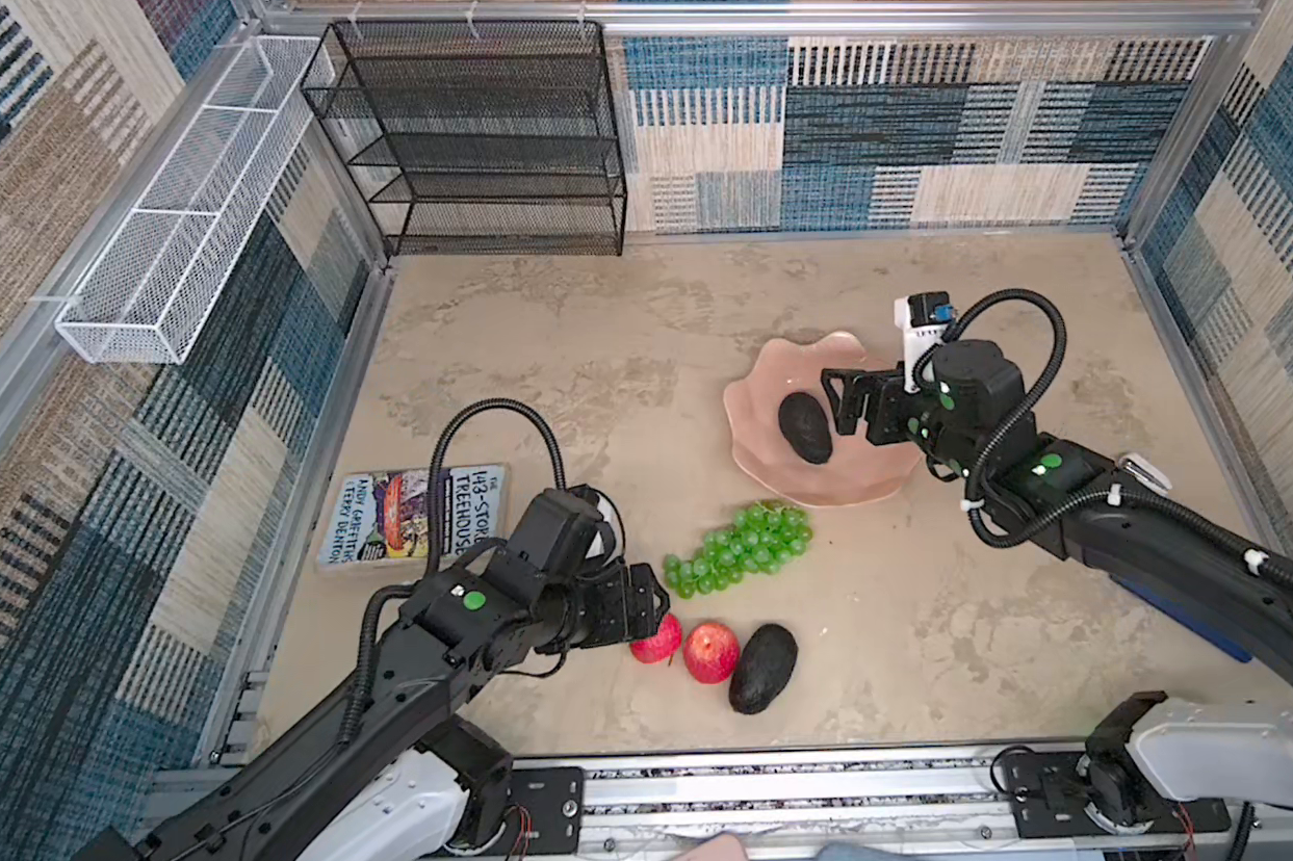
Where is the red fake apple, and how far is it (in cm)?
(712, 651), 79.5 cm
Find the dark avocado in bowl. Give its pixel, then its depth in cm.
(803, 420), 94.8 cm
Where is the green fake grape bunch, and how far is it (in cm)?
(759, 539), 86.3 cm
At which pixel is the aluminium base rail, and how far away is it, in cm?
(1052, 808), 74.4 cm
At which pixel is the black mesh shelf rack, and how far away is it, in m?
(457, 145), 1.138 m
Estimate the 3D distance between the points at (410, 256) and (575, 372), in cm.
35.6
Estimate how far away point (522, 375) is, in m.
1.079
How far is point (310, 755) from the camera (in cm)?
47.1
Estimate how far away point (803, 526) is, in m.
0.908
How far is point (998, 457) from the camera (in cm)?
63.2
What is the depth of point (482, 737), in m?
0.681
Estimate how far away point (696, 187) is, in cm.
121.1
